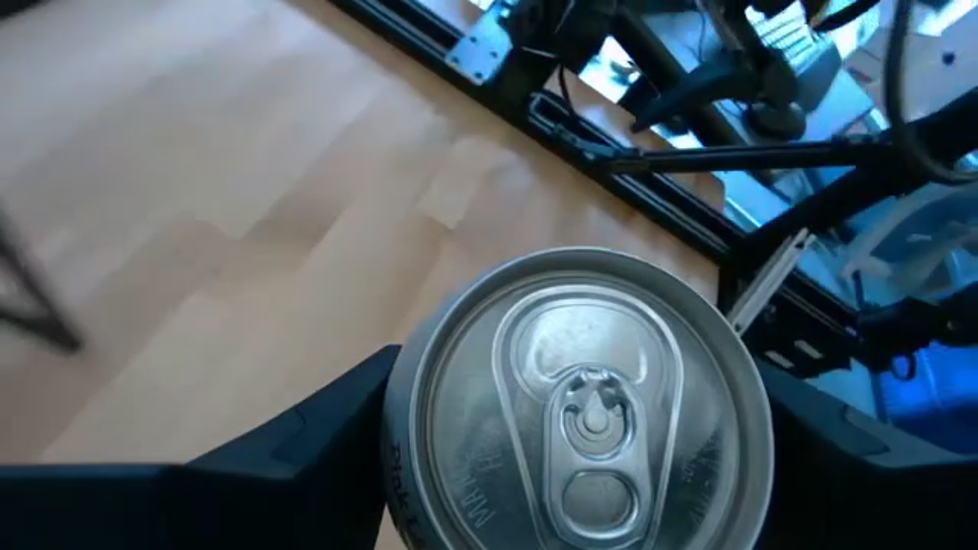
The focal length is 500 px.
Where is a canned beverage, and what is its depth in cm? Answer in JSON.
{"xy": [578, 437], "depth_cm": 7.6}
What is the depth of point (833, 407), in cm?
7.3
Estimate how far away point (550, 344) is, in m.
0.083
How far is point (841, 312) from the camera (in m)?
0.692
